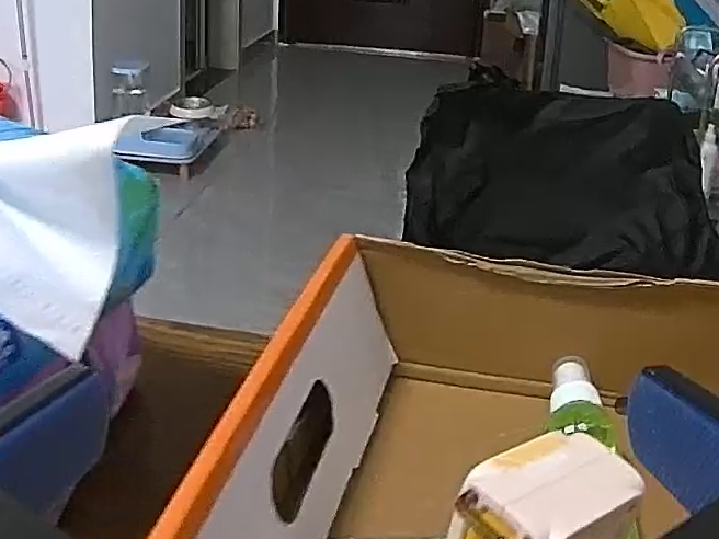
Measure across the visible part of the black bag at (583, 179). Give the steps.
Actual size ≈ 48.8 cm
Edge pixels: (417, 150), (705, 201)
Size in the image = √((705 − 417)² + (201 − 150)²) = 292 px
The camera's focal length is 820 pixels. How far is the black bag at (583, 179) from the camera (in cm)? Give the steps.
Distance from the camera = focal length × actual size / size in the image = 820 × 48.8 / 292 = 137.0 cm
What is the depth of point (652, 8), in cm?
223.4
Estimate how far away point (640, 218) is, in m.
1.30
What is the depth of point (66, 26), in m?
2.47
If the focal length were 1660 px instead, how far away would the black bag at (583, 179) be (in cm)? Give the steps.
Distance from the camera = focal length × actual size / size in the image = 1660 × 48.8 / 292 = 277.4 cm
